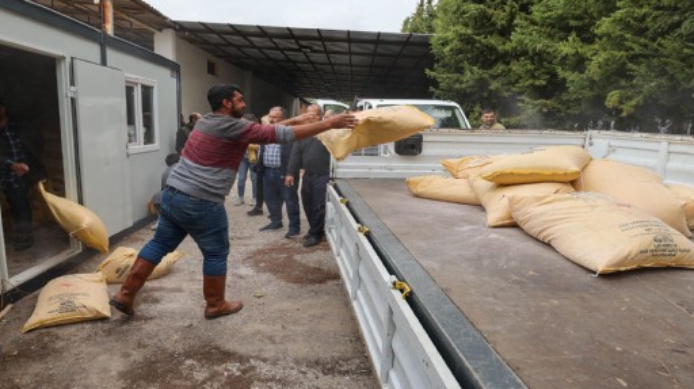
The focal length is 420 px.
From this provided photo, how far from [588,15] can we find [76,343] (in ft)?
25.9

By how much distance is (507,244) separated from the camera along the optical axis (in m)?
2.20

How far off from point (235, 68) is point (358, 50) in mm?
6349

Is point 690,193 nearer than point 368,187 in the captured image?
Yes

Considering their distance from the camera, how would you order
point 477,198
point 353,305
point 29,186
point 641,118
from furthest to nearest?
point 641,118, point 29,186, point 477,198, point 353,305

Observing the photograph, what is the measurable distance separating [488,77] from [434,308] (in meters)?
9.05

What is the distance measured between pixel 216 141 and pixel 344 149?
2.94 feet

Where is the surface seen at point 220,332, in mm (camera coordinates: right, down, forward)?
(-891, 965, 2956)

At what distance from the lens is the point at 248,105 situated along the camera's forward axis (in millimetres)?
17340

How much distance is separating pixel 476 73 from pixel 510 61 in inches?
29.5

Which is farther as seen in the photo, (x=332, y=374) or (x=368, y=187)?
(x=368, y=187)

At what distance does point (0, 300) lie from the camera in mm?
3087

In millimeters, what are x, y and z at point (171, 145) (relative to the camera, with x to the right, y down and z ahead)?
(-2765, -772, 6488)

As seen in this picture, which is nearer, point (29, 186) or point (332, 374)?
point (332, 374)

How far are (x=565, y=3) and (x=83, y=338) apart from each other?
7.76 metres

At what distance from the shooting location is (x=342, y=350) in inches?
111

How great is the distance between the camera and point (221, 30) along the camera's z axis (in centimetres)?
1079

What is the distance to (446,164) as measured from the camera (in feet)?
12.1

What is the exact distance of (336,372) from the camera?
258cm

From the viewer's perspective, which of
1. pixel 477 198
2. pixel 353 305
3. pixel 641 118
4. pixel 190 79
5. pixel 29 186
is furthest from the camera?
pixel 190 79

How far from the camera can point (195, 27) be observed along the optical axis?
1063 cm

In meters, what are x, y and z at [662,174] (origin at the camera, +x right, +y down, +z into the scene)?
(2.48, -0.17, 3.49)

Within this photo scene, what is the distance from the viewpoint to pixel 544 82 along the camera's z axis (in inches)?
315
